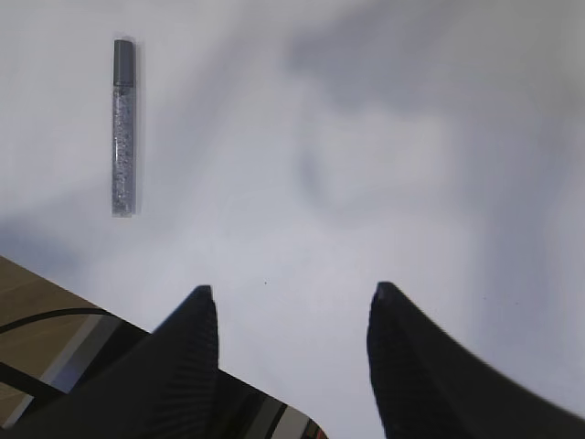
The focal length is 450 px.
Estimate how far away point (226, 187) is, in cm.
34.1
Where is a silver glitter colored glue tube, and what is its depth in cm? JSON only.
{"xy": [124, 63], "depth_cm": 33.3}
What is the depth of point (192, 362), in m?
0.094
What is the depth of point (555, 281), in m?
0.308
